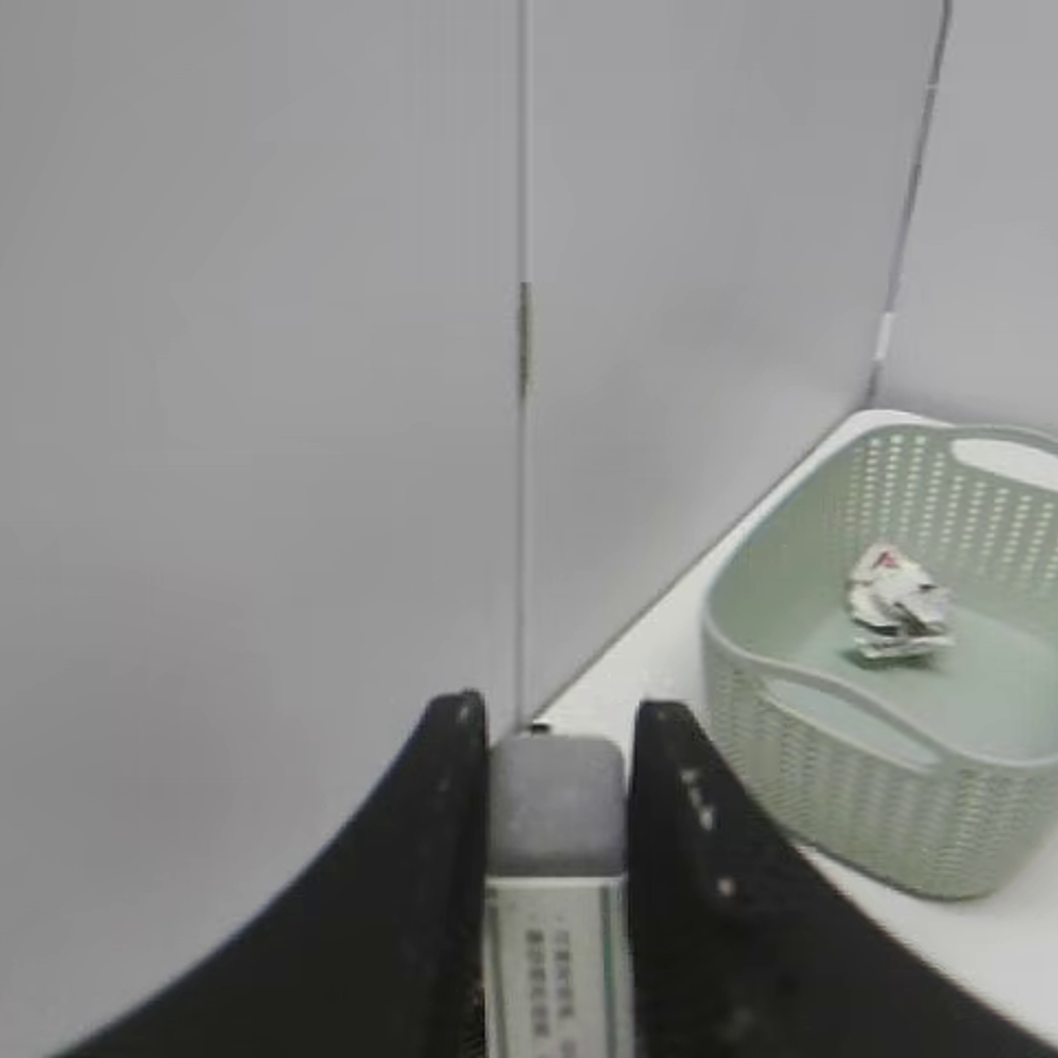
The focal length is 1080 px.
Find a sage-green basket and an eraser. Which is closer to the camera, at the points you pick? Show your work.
Sage-green basket: pixel (799, 730), depth ≈ 40.2 cm
Eraser: pixel (556, 893), depth ≈ 9.9 cm
Compare the depths: 9.9 < 40.2
Closer to the camera: eraser
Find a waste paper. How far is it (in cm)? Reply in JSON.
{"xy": [898, 607], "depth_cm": 53.1}
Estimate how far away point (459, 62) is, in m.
0.327
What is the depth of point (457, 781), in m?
0.097
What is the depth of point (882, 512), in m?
0.561
